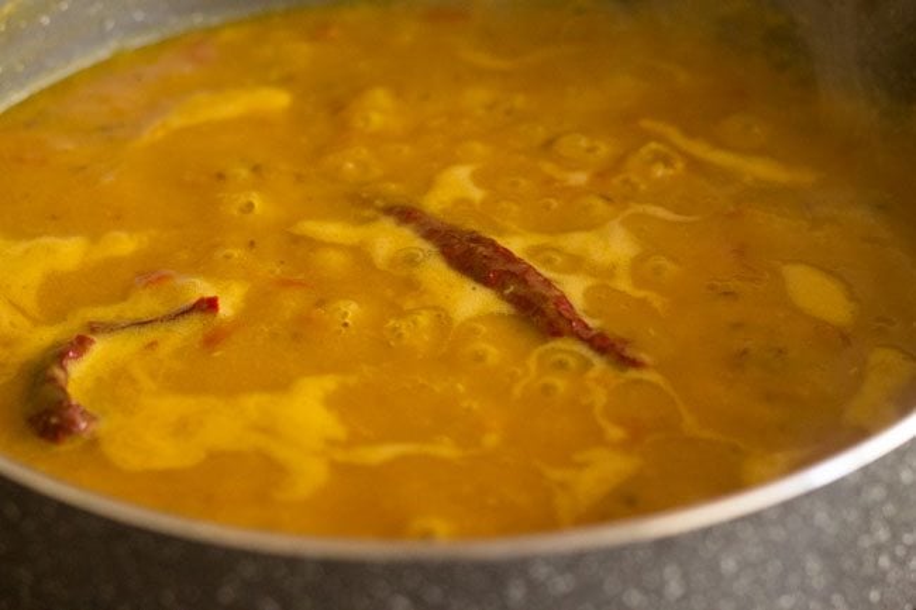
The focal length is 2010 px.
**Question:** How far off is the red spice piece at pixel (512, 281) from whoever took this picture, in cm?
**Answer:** It's about 40.3 centimetres away.

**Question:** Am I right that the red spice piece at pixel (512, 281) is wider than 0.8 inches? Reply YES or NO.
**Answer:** NO

